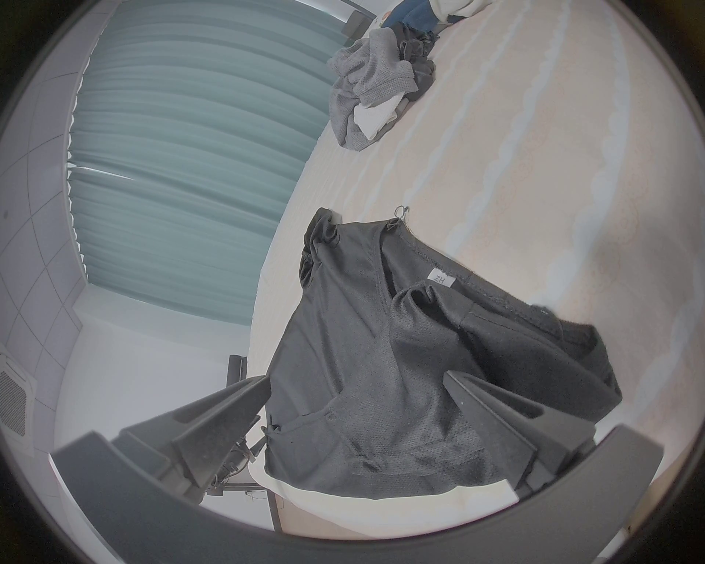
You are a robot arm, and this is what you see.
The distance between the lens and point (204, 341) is 1.947 metres.
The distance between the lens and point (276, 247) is 0.992 metres.
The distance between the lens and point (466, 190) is 0.131 metres.
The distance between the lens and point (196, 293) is 1.844 metres.
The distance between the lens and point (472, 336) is 0.097 metres.
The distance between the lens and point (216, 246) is 1.569 metres.
